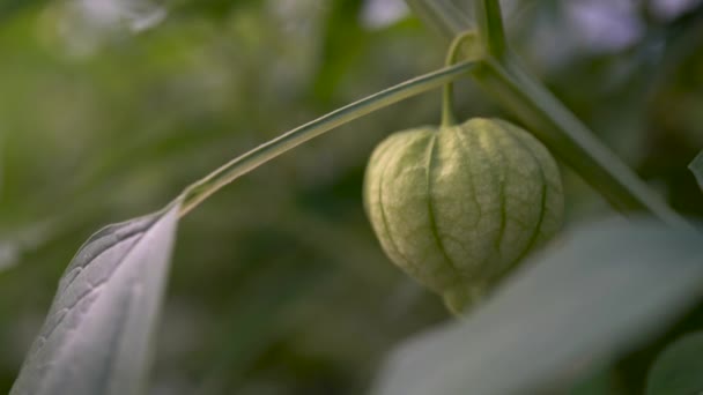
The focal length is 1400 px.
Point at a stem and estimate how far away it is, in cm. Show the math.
Pixel: (315, 129)
Opposite edges: (180, 196), (470, 60)
Span in pixels = √((470 − 180)² + (196 − 60)²) = 320 px
True span ≈ 5.4 cm
Depth = focal length × true span ÷ span in pixels = 1400 × 5.4 ÷ 320 = 23.6 cm
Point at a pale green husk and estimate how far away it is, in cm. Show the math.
Pixel: (463, 203)
Opposite edges: (370, 217), (560, 187)
Span in pixels = √((560 − 370)² + (217 − 187)²) = 192 px
True span ≈ 3.6 cm
Depth = focal length × true span ÷ span in pixels = 1400 × 3.6 ÷ 192 = 26.2 cm
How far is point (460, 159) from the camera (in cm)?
25.7
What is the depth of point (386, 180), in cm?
26.7
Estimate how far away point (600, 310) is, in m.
0.164
